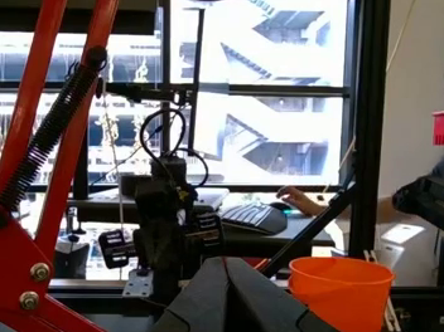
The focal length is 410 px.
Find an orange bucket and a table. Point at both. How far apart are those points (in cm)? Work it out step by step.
Orange bucket: at (339, 297), depth ≈ 53.6 cm
Table: at (257, 246), depth ≈ 109.6 cm
Offset in the image plane ≈ 1.8 cm
Depth offset = 109.6 - 53.6 = 56.0 cm
Distance = √(offset in the image plane² + depth offset²) = √(1.8² + 56.0²) = 56.0 cm
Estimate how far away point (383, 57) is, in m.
0.706
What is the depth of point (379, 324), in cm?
56.4
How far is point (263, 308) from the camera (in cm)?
7.4
